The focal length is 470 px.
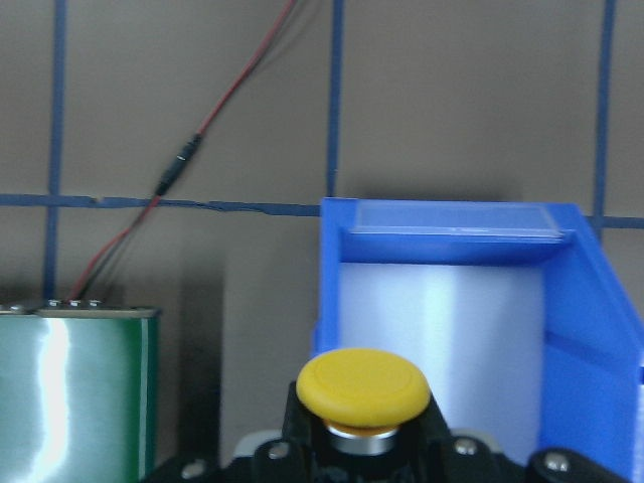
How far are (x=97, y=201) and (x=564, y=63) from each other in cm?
42.5

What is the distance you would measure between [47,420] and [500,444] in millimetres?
348

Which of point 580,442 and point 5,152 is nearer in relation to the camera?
point 580,442

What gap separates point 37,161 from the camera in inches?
15.73

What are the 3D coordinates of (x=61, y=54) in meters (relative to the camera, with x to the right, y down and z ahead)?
(-0.225, -0.160, 0.399)

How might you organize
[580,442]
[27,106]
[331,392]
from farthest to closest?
[27,106] → [580,442] → [331,392]

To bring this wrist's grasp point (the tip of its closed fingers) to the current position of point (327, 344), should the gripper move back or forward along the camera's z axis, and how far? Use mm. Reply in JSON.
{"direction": "forward", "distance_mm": 109}

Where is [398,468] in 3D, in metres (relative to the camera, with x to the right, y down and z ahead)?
(0.021, 0.065, 0.134)

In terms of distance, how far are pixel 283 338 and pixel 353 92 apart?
22.3cm

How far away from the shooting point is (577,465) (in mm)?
103

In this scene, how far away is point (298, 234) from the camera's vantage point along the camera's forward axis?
16.02 inches

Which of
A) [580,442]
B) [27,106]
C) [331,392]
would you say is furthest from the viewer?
[27,106]

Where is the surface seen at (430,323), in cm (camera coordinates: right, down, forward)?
(8.6, 6.7, 38.0)

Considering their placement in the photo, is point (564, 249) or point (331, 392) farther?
point (564, 249)

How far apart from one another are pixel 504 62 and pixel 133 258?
0.36 m

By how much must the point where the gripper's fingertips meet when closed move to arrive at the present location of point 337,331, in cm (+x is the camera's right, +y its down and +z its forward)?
(-0.4, -0.4, 11.7)

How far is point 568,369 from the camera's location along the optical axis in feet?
1.15

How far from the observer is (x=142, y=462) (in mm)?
336

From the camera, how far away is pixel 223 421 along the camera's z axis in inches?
15.99

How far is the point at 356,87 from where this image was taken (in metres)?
0.41

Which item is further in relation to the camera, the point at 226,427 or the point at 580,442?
the point at 226,427

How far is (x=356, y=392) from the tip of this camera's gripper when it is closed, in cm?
2.7

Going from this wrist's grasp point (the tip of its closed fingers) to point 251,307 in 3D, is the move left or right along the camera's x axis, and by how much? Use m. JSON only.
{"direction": "left", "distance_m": 0.075}

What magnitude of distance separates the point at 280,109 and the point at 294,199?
79 millimetres

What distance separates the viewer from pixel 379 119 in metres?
0.41

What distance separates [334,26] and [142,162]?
0.20 m

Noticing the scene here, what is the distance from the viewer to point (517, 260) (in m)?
0.37
